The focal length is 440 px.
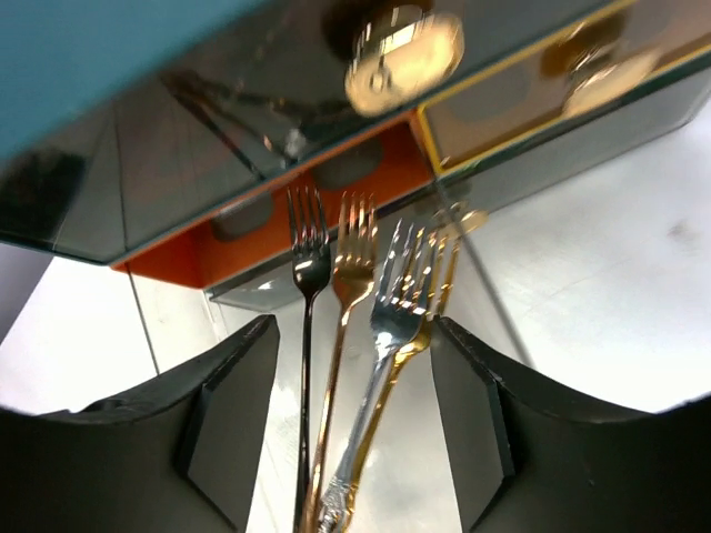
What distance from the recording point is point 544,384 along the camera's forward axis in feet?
0.278

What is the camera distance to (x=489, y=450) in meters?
0.083

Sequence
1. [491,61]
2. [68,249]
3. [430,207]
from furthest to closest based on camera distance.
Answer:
[430,207] > [68,249] > [491,61]

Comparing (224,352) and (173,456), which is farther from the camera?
(224,352)

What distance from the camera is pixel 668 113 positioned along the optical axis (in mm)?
255

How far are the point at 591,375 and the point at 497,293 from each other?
0.077 metres

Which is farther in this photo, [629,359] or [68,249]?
[629,359]

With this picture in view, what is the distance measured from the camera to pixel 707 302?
10.30 inches

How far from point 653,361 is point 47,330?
51.5cm

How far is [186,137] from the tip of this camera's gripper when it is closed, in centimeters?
8.7

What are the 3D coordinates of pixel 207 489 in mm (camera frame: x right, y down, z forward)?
(-27, 42, 82)

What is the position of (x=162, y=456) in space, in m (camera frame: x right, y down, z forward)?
(-0.028, 0.028, 0.064)

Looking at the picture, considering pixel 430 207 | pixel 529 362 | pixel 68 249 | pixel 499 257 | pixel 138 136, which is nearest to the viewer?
pixel 138 136

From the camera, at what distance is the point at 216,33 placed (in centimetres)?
11.8

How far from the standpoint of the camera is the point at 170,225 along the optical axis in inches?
7.83

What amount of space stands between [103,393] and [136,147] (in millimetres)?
325

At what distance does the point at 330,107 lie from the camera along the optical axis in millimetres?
162

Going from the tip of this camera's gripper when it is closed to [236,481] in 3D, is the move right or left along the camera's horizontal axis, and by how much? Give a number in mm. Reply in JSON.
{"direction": "left", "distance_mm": 27}

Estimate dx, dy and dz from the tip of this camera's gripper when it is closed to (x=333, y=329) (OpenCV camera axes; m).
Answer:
(-0.014, 0.028, 0.184)

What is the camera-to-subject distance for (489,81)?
0.177 meters

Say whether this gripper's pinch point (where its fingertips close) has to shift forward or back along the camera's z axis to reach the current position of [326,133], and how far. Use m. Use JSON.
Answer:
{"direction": "forward", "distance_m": 0.026}

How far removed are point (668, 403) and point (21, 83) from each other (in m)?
0.346

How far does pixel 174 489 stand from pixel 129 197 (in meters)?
0.134

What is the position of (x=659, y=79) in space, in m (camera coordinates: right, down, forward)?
(0.153, -0.092, 0.215)

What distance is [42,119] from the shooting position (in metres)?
0.130

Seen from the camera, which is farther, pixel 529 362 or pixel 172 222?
pixel 529 362

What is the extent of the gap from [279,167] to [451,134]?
0.267ft
